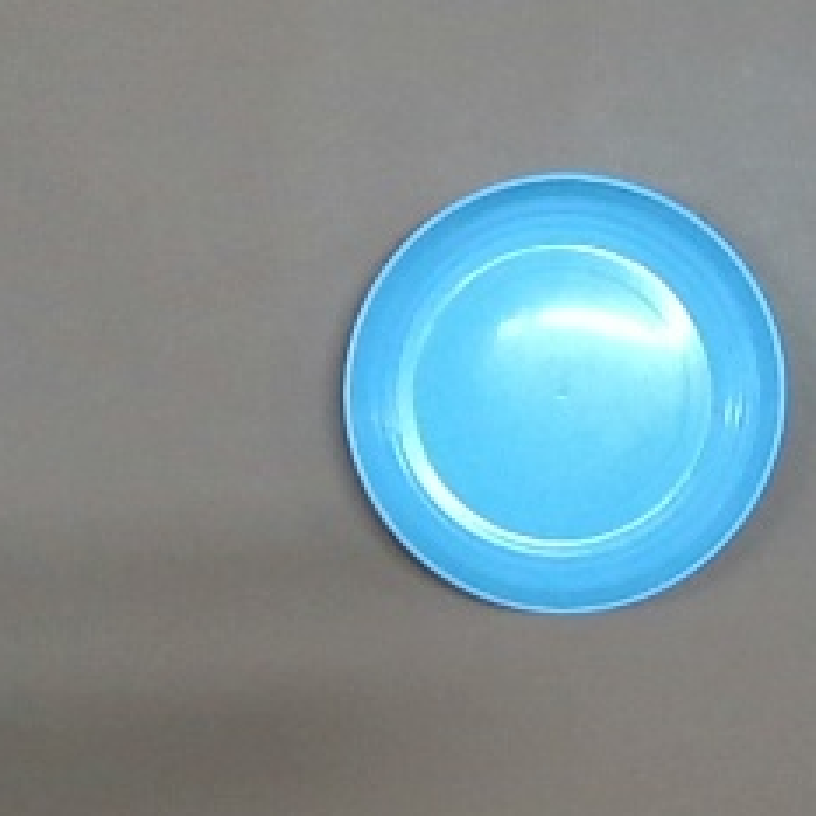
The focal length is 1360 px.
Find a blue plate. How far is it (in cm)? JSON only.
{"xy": [565, 376], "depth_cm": 62.6}
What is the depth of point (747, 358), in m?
0.615
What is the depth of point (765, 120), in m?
0.620
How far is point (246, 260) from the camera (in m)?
0.630
